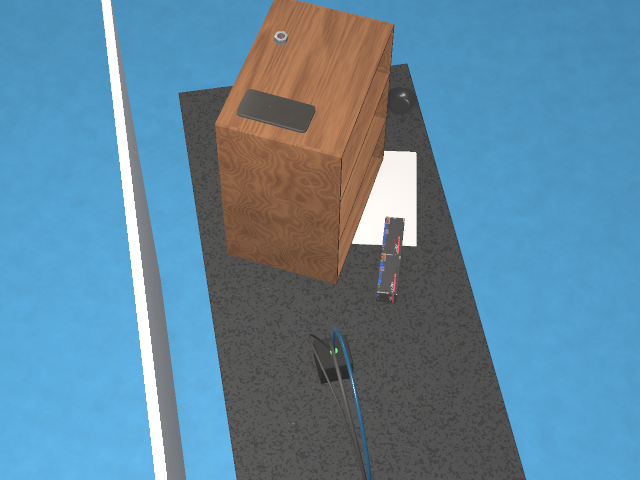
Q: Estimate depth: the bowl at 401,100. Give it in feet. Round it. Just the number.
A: 11
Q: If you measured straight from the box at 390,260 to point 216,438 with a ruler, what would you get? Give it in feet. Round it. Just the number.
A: 3
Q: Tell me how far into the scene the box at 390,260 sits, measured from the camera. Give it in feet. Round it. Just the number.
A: 10
